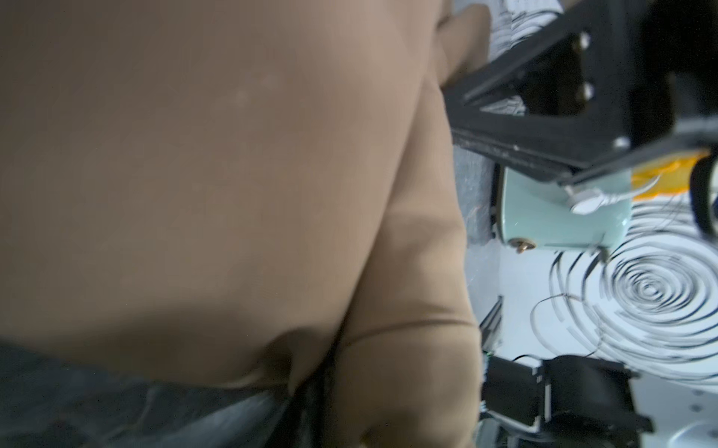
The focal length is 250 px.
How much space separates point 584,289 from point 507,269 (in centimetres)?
13.3

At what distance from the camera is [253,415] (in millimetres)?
76

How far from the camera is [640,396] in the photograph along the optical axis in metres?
0.228

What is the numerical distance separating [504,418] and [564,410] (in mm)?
64

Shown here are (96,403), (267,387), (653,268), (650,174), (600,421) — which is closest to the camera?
(96,403)

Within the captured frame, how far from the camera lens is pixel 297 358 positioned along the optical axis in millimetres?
77

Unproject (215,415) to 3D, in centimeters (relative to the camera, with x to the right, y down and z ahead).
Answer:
(-3.8, 4.8, 6.8)

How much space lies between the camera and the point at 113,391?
2.07 inches

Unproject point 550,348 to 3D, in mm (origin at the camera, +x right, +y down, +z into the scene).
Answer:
(409, 244, 528)

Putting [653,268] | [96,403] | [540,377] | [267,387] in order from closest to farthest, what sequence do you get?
[96,403] → [267,387] → [540,377] → [653,268]

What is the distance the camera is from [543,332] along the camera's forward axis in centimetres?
53.2

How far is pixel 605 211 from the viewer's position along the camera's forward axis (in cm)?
31.6

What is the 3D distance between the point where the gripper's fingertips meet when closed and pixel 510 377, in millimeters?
296

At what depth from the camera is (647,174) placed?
0.325 m

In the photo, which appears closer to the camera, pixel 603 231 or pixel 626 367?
pixel 626 367

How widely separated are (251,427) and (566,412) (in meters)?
0.308

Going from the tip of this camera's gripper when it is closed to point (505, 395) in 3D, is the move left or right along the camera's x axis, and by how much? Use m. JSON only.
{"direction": "right", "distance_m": 0.172}

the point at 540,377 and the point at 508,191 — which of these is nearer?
the point at 540,377

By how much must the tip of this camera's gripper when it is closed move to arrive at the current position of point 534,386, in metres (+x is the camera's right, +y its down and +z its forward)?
(0.197, 0.117, 0.182)

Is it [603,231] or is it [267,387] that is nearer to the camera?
[267,387]

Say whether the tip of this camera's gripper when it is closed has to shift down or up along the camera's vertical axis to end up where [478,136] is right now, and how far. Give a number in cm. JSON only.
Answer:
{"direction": "up", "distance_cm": 8.7}

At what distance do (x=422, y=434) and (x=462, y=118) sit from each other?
11.1 cm

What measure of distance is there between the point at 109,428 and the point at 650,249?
689 millimetres

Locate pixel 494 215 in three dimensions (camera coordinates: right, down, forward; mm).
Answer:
(223, -14, 405)

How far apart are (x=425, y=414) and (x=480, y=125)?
105mm

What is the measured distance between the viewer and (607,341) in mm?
481

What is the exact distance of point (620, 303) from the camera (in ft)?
1.531
